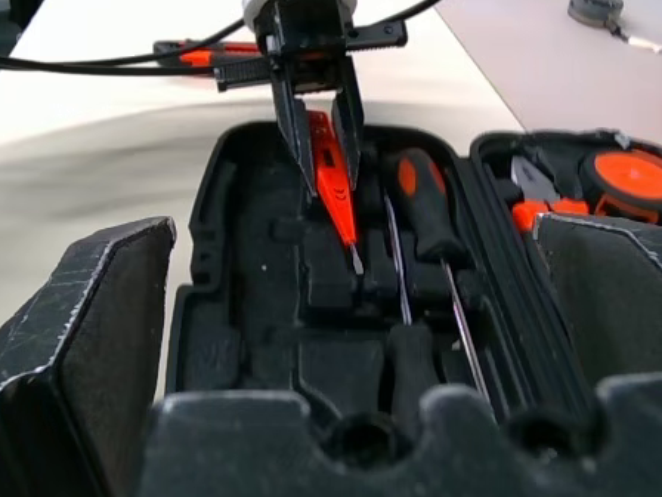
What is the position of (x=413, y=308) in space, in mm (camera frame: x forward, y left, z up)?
(254, -36, -26)

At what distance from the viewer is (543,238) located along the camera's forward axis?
0.322 ft

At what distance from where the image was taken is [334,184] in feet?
0.954

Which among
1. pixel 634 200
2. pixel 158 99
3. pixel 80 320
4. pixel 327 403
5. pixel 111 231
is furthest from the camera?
pixel 158 99

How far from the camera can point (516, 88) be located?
474 mm

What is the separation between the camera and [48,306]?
6.4 cm

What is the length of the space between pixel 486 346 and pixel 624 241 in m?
0.174

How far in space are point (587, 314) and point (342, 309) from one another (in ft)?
0.542

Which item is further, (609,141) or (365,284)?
(609,141)

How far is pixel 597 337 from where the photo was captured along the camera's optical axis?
0.084 metres

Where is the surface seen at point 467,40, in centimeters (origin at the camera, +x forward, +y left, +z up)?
(53.5, -12.9, 19.5)

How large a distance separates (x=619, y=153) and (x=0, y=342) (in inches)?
13.75

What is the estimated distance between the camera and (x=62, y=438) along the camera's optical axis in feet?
0.197

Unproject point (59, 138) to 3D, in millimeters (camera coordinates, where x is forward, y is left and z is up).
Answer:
(369, 177, 72)

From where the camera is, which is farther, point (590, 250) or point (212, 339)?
point (212, 339)

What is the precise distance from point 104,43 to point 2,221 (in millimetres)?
231

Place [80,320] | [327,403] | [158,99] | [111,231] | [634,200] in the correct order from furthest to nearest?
[158,99] > [634,200] > [327,403] > [111,231] > [80,320]

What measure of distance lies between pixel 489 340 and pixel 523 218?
0.083m

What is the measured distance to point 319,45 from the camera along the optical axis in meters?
0.283

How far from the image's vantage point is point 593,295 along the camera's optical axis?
85mm

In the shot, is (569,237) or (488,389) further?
(488,389)

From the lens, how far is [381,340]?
249 millimetres

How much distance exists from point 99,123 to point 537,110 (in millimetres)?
327
